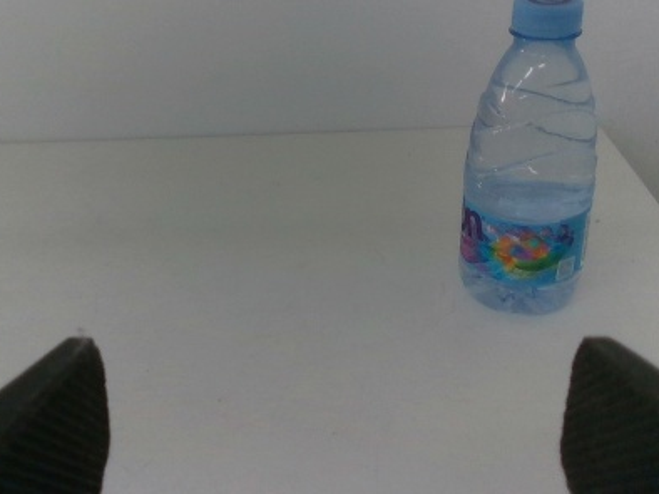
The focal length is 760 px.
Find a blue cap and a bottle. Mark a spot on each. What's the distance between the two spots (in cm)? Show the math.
Blue cap: pixel (547, 10), depth ≈ 33.3 cm
Bottle: pixel (532, 151), depth ≈ 36.2 cm
Gap across the image ≈ 6.0 cm
Depth gap = 36.2 - 33.3 = 2.9 cm
Total distance = √(gap across the image² + depth gap²) = √(6.0² + 2.9²) = 6.7 cm
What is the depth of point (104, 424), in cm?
11.5
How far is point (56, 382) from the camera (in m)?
0.10
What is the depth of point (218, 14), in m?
0.61
